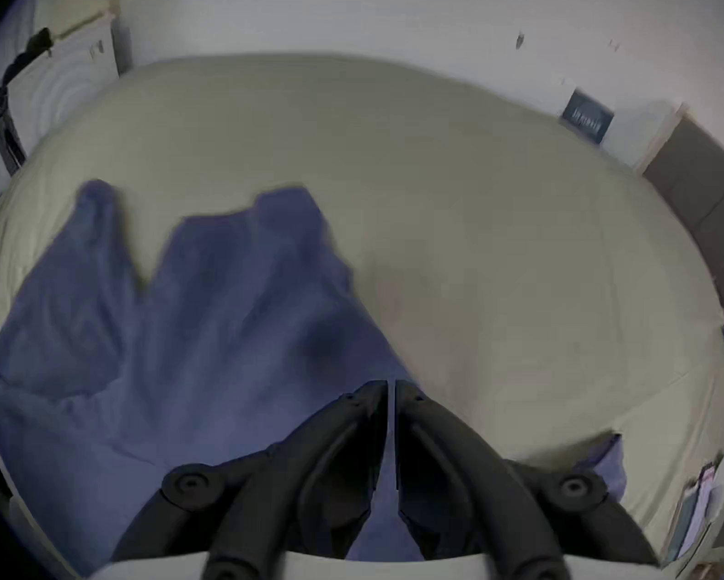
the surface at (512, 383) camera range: 14.0cm
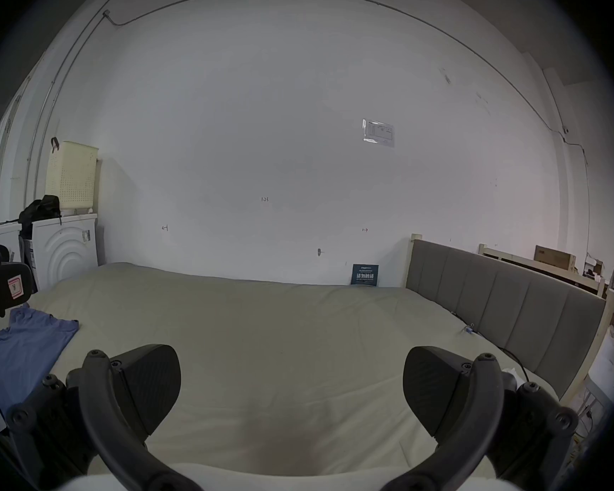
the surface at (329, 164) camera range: 111.6cm
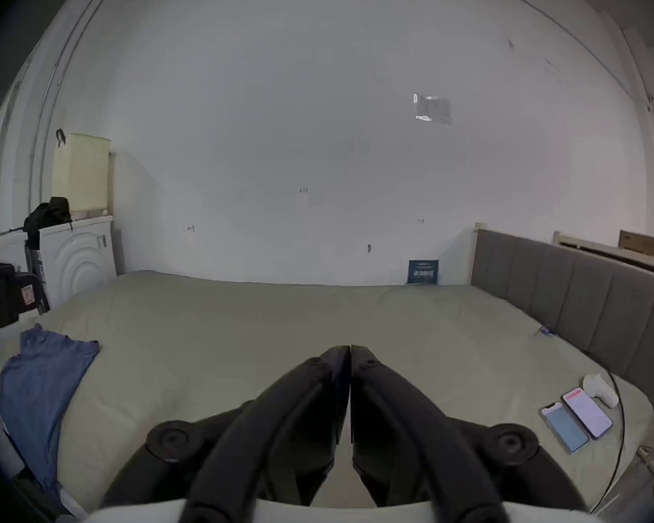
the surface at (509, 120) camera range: 96.4cm
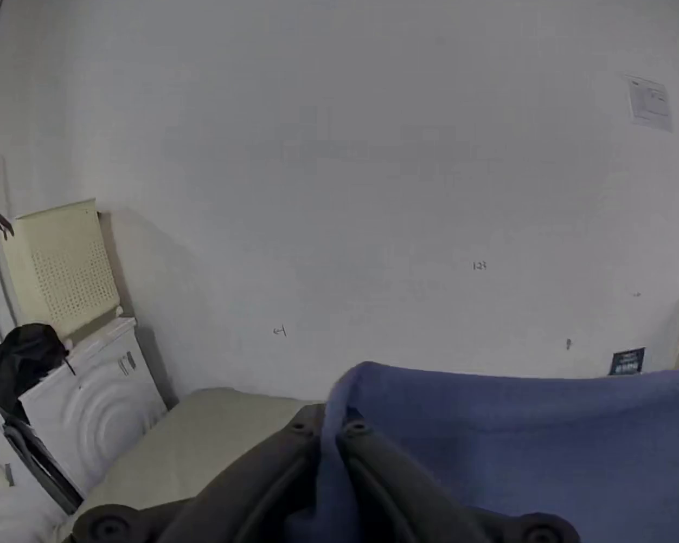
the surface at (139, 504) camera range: 55.9cm
